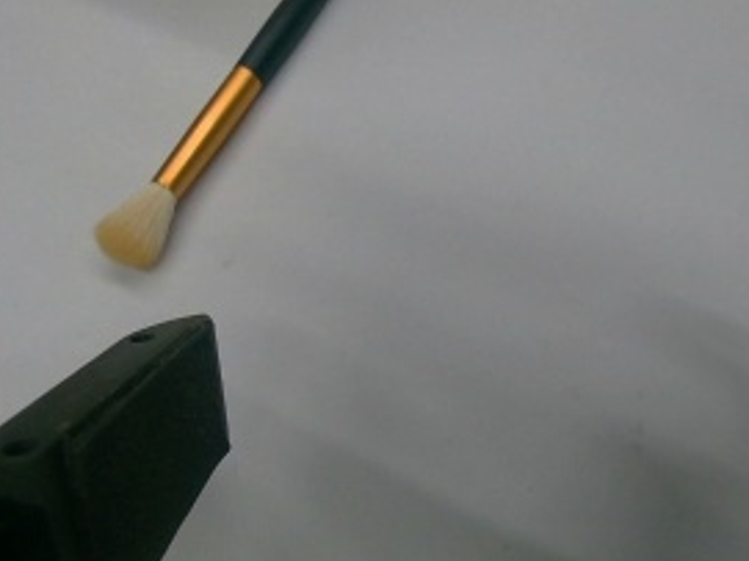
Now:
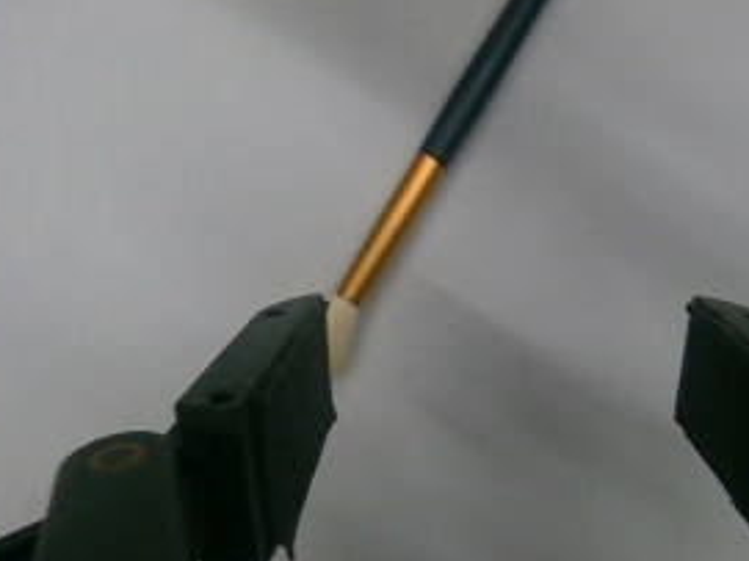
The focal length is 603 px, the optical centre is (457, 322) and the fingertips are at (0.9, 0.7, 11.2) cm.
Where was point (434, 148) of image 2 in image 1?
[250, 60]
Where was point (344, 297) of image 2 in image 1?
[159, 182]
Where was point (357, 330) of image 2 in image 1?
[175, 217]
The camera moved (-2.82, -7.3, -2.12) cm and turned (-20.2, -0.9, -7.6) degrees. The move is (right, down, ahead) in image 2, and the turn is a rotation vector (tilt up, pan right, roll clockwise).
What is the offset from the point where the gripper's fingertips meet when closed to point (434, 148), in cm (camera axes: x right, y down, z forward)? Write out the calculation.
Match in image 1: (250, 60)
Lens distortion: small
Corrected for the turn = (250, 60) rotated by (20.2, 0.9, 7.6) degrees = (268, -286)
Disparity in y = -286 - 148 = -434 px
Pixels from centre = -286 - 322 = -608 px
Depth = (focal length × move down - pixels from centre × move ahead) / disparity = (603 × (-7.3) - (-608) × (-2.12)) / (-434) = (-4401.9 - 1288.96) / (-434) = -5690.86 / (-434) = 13.1 cm
Right of the camera = (x - centre x) × depth / focal length = (434 - 457) × 13.1 / 603 = -0.5 cm
Down from the camera = (y - centre y) × depth / focal length = (148 - 322) × 13.1 / 603 = -3.8 cm
From the fingertips = (right, down, depth) - fingertips = (-0.5, -3.8, 13.1) - (0.9, 0.7, 11.2) = (-1.4, -4.5, 1.9) cm
Between the fingers? no
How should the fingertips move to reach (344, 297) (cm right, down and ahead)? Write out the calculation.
Match in image 1: (159, 182)
Lens distortion: small
Corrected for the turn = (159, 182) rotated by (20.2, 0.9, 7.6) degrees = (159, -119)
Disparity in y = -119 - 297 = -416 px
Pixels from centre = -119 - 322 = -441 px
Depth = (focal length × move down - pixels from centre × move ahead) / disparity = (603 × (-7.3) - (-441) × (-2.12)) / (-416) = (-4401.9 - 934.92) / (-416) = -5336.82 / (-416) = 12.8 cm
Right of the camera = (x - centre x) × depth / focal length = (344 - 457) × 12.8 / 603 = -2.4 cm
Down from the camera = (y - centre y) × depth / focal length = (297 - 322) × 12.8 / 603 = -0.5 cm
From the fingertips = (right, down, depth) - fingertips = (-2.4, -0.5, 12.8) - (0.9, 0.7, 11.2) = (-3.3, -1.2, 1.6) cm
Between the fingers? no
